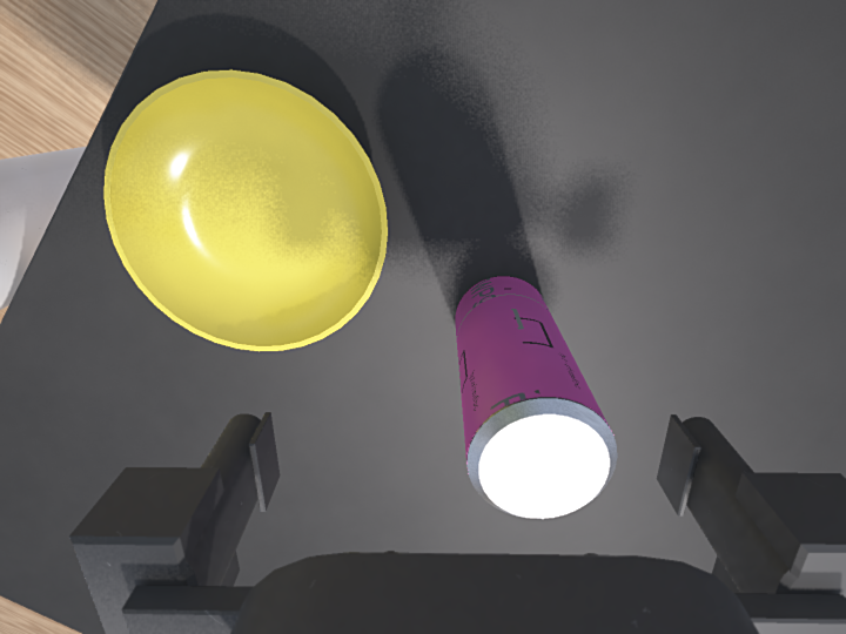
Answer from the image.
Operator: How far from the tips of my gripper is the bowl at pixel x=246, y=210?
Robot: 19.5 centimetres
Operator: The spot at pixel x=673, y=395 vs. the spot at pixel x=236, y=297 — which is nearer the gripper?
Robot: The spot at pixel x=236, y=297
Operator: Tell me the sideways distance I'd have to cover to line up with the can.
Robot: Right: 2.2 centimetres
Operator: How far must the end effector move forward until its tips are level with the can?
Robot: 2.9 centimetres
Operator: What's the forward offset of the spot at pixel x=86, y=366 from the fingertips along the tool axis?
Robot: 16.2 centimetres
